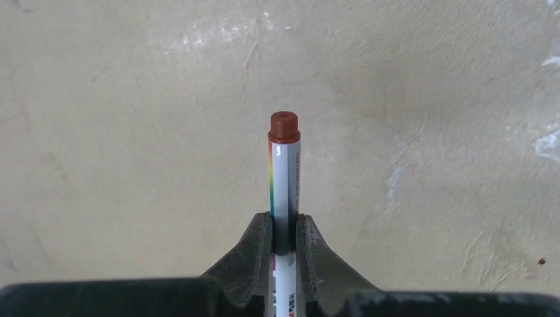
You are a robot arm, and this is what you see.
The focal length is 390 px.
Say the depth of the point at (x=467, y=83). approximately 168 mm
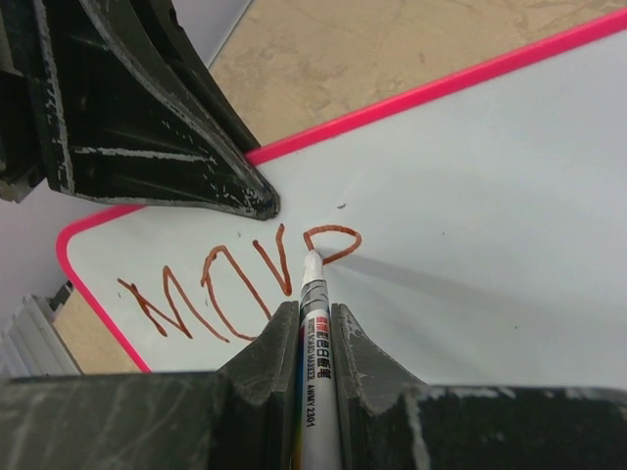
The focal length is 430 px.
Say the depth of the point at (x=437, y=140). approximately 155 mm
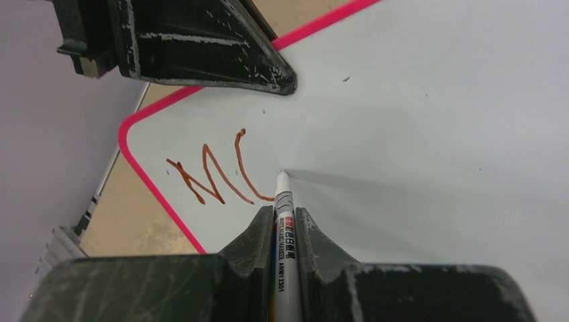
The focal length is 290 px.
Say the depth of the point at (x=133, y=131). approximately 197 mm
